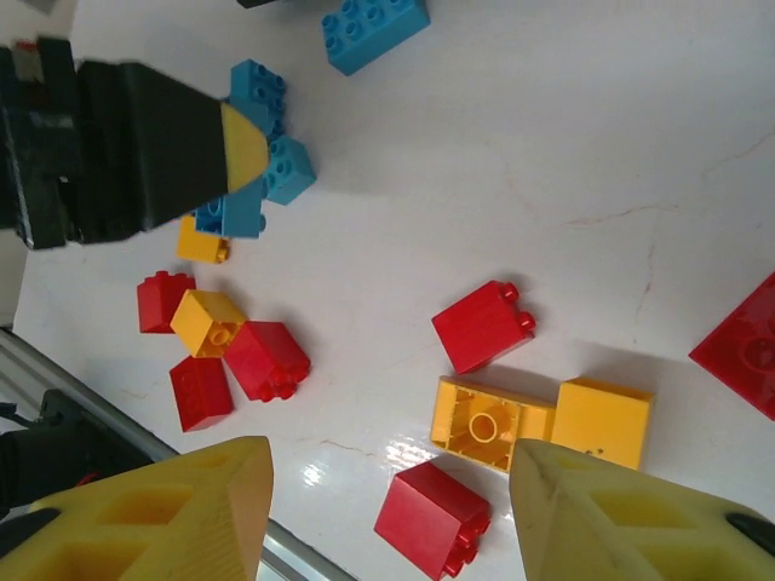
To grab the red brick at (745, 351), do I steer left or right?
Going by the photo, right.
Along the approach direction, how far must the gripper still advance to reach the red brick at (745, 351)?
About 68 millimetres.
